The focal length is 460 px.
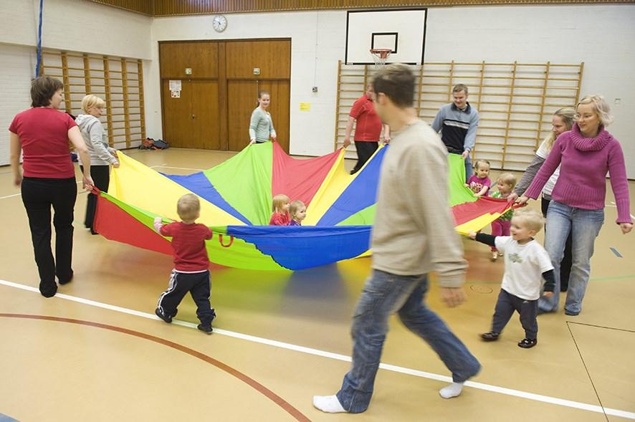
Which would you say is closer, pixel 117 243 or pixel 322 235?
pixel 322 235

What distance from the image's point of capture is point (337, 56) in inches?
381

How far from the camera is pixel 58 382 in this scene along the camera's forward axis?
6.76 ft

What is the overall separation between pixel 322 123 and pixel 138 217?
25.0ft

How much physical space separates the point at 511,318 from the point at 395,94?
193 cm

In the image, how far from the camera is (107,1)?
9.59 meters

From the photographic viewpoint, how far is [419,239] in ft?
5.18

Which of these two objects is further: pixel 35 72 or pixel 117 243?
pixel 35 72

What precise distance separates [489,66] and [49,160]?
8164 mm

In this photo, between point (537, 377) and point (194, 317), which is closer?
point (537, 377)

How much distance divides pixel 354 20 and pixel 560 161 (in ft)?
23.8

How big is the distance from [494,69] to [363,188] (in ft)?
20.2

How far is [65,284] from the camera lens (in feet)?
10.3

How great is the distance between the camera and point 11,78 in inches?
319

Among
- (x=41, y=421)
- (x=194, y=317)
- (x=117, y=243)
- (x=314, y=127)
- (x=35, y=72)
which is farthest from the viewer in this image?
(x=314, y=127)

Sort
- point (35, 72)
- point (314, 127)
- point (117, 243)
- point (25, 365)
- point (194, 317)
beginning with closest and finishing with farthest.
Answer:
point (25, 365) → point (194, 317) → point (117, 243) → point (35, 72) → point (314, 127)

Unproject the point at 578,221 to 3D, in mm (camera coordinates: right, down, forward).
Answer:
(1539, 63, 2727)

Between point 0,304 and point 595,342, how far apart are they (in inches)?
136

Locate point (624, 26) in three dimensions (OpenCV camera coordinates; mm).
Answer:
(5330, -3197, 8031)

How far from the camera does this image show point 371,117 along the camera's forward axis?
203 inches

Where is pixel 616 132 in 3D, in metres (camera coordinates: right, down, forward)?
(5.54, -1.46, 8.57)

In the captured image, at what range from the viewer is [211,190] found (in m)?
4.06

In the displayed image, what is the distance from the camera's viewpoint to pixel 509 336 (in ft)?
8.54
